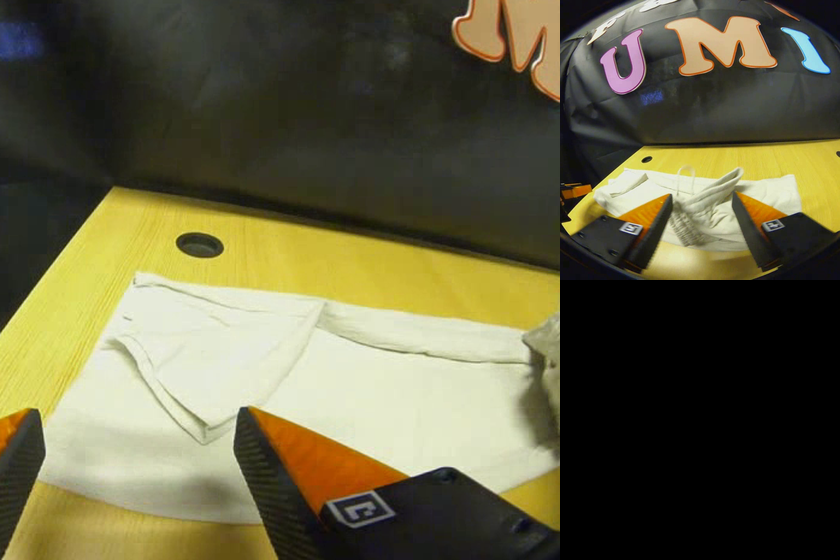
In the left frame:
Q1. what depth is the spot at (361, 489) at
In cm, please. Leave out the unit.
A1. 9.6

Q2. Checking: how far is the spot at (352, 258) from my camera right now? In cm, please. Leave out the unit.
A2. 49.8

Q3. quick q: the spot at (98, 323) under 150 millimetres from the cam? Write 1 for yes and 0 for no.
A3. 0

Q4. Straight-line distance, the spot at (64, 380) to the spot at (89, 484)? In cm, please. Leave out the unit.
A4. 9.1

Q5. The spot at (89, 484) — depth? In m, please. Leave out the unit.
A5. 0.174

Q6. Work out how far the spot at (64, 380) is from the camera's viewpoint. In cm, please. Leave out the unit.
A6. 23.0

